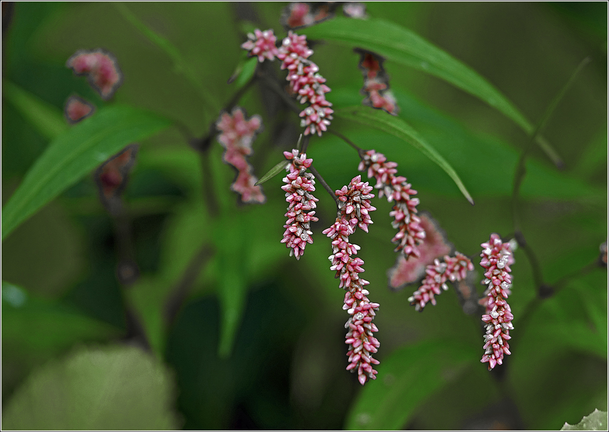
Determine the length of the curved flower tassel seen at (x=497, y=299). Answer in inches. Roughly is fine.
1 inch.
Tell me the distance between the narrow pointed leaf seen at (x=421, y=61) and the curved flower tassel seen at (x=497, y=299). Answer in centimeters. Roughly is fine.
7 centimeters.
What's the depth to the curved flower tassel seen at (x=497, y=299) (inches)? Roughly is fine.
6 inches.
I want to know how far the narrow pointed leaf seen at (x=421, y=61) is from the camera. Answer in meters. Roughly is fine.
0.18 meters.
